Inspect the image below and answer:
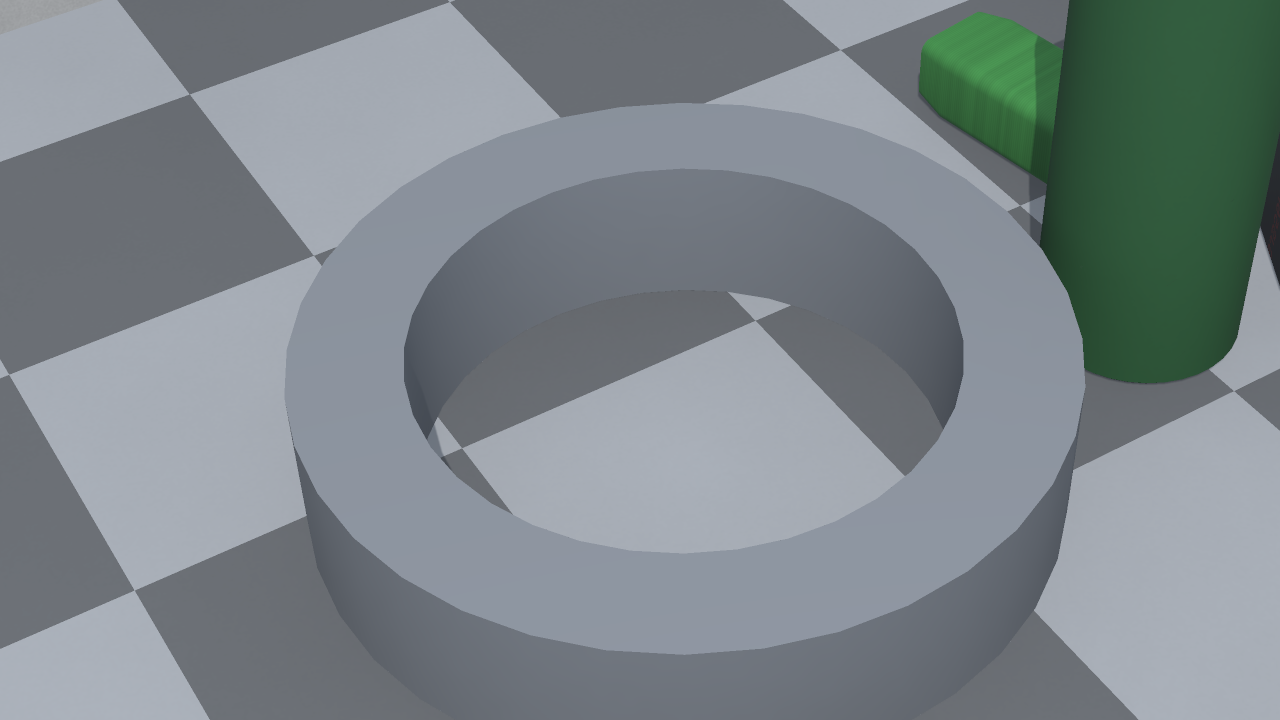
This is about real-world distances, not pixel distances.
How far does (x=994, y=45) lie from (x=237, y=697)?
16.6 cm

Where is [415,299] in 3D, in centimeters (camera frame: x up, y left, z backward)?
(0.8, 3.1, -31.9)

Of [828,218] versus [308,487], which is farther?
[828,218]

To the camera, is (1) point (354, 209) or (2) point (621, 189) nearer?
(2) point (621, 189)

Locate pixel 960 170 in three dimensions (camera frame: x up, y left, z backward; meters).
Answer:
(0.031, -0.052, -0.374)

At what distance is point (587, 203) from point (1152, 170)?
0.272 feet

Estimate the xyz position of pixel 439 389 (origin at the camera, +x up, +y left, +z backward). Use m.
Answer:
(-0.004, 0.029, -0.335)

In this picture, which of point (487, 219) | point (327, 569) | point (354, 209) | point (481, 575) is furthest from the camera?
point (354, 209)

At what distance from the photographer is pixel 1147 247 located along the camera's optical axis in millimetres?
318

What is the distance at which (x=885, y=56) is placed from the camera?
0.398 m

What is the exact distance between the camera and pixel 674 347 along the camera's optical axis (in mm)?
345

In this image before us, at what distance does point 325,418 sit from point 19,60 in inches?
5.38

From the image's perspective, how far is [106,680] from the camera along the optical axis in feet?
0.991

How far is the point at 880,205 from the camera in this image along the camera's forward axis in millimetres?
331

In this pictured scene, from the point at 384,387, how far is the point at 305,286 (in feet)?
0.187

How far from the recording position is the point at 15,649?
0.306 metres

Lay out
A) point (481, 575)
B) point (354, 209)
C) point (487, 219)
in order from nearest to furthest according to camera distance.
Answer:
point (481, 575), point (487, 219), point (354, 209)

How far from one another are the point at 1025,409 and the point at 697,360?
0.199 feet

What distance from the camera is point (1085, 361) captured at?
0.337 m

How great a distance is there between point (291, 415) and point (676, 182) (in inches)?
2.84

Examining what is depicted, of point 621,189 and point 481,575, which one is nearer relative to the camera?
point 481,575

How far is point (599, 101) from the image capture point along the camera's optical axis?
0.391m

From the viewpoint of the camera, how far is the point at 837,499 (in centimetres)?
32.2
